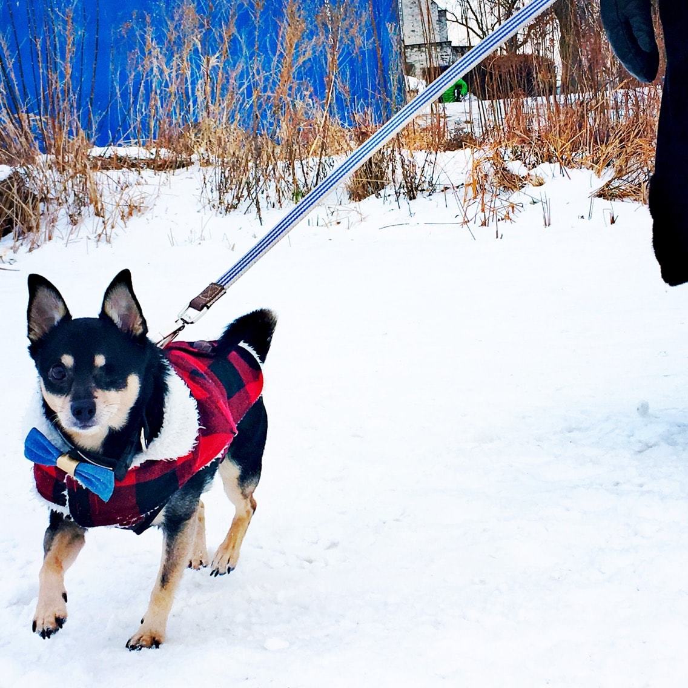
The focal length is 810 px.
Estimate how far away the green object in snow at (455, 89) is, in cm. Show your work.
Edge pixels: (441, 102), (465, 81)
Physical span ~ 26.0 cm
Span in the image = sqrt((465 - 441)**2 + (102 - 81)**2) = 32 px
Distance = focal length * physical span / span in the image = 810 * 26.0 / 32 = 658.1 cm
